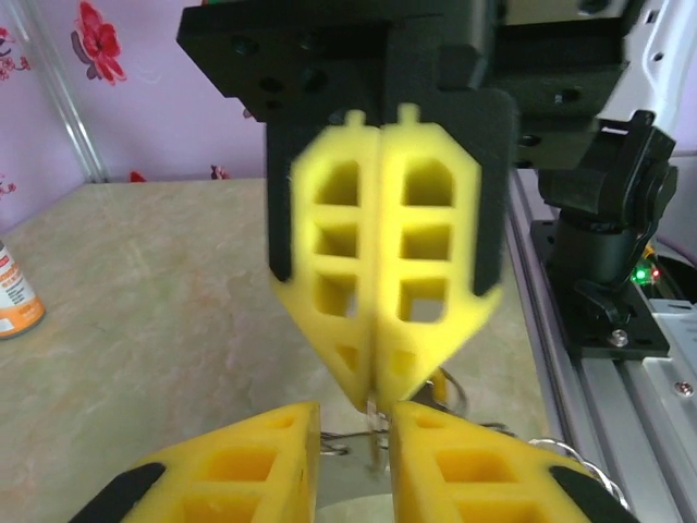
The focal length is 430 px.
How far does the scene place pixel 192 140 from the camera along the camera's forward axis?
0.751 m

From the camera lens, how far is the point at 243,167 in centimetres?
76.4

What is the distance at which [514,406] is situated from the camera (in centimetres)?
29.5

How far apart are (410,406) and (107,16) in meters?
0.805

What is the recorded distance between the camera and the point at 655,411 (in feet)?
0.920

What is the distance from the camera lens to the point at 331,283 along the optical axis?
0.334ft

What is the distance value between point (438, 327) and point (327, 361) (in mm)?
26

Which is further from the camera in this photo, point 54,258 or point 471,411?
point 54,258

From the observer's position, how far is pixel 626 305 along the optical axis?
34.6 cm

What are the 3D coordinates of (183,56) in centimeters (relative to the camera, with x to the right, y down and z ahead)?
(-26.2, -32.5, 67.2)

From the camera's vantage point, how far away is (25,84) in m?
0.684

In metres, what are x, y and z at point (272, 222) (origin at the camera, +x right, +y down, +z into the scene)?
(-0.017, -0.009, 0.096)

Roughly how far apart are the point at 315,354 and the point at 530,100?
11.24 inches

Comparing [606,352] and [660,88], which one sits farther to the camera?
[606,352]

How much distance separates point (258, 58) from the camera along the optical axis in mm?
99

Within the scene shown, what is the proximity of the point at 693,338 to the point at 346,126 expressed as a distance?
0.368m

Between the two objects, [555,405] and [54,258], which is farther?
[54,258]
